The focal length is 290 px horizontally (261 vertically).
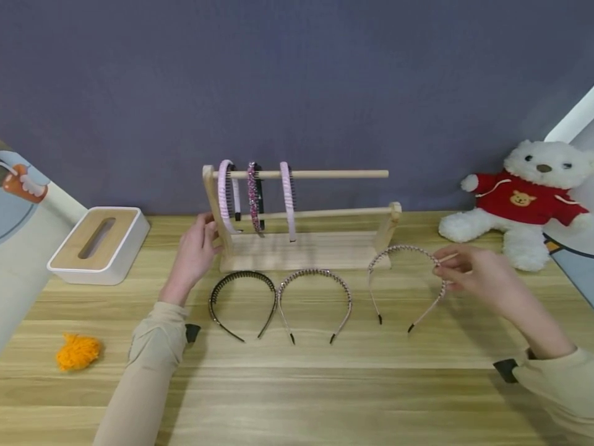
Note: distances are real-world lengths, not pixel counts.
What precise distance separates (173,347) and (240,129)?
1.200ft

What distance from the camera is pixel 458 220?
1.999 ft

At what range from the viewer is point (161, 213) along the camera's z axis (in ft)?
2.158

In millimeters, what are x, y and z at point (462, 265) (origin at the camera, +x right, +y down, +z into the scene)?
(249, 71, 454)

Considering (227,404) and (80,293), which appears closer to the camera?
(227,404)

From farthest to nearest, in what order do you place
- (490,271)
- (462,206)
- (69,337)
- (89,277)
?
(462,206) > (89,277) > (69,337) > (490,271)

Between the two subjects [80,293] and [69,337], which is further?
[80,293]

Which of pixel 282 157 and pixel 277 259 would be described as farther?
pixel 277 259

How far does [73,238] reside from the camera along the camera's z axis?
1.787ft

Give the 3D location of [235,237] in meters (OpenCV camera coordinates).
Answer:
(-0.134, 0.036, 0.623)

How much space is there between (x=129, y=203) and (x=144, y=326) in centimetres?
36.9

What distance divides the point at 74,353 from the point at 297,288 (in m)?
0.370

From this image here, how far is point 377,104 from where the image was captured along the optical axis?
436 millimetres

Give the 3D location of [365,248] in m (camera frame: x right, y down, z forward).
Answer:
(0.140, 0.059, 0.606)

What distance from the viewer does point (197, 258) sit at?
0.427 m

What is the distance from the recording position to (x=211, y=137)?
468 millimetres

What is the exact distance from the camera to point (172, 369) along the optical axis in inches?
14.81

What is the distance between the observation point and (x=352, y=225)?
0.656 metres

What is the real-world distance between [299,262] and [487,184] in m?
0.425

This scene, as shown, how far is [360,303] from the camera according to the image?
51.9cm

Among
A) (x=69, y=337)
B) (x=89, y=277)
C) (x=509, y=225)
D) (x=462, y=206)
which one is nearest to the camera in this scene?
(x=69, y=337)

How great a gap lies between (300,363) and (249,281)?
0.590ft

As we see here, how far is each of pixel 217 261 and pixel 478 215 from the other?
1.766ft
